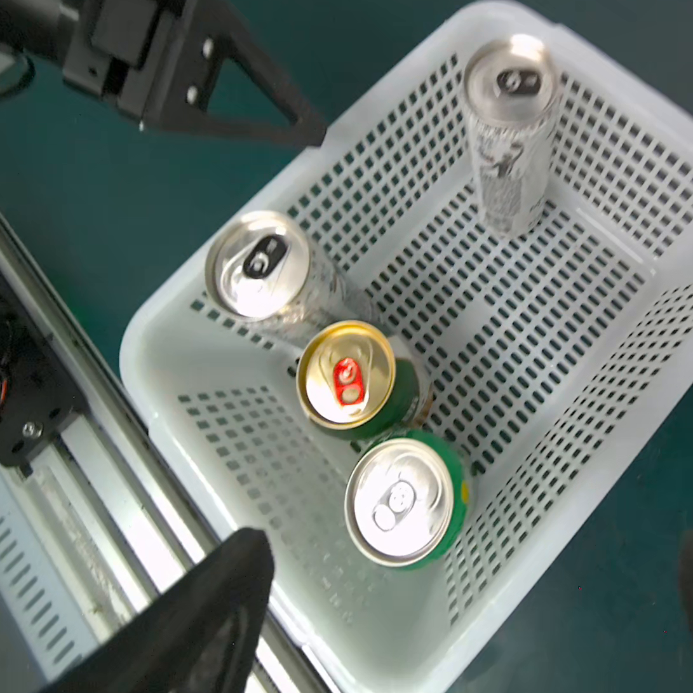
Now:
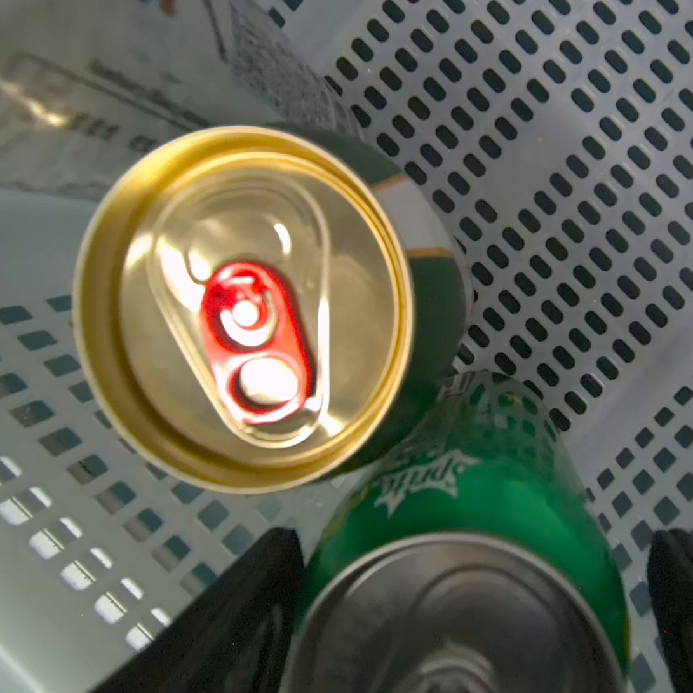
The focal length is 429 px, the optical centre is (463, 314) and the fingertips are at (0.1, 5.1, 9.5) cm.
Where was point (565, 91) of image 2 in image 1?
[480, 295]
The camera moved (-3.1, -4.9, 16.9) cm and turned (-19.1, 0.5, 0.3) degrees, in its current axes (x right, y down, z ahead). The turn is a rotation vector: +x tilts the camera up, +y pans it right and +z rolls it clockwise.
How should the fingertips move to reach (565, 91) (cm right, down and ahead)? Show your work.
Match in image 1: (480, 295)
Lens distortion: small
Without the rotation = (480, 295) rotated by (19.1, -0.5, -0.3) degrees = (477, 144)
Disparity in x = 477 - 565 = -88 px
Pixels from centre = 477 - 463 = 14 px
Depth = (focal length · move right - pixels from centre · move ahead) / disparity = (429 · (-3.1) - 14 · 16.9) / (-88) = (-1329.9 - 236.6) / (-88) = -1566.5 / (-88) = 17.8 cm
Right of the camera ≈ 4.2 cm
Down from the camera ≈ -8.6 cm
From the fingertips = (right, down, depth) - fingertips = (4.2, -8.6, 17.8) - (0.1, 5.1, 9.5) = (4.1, -13.7, 8.3) cm
Between the fingers? no
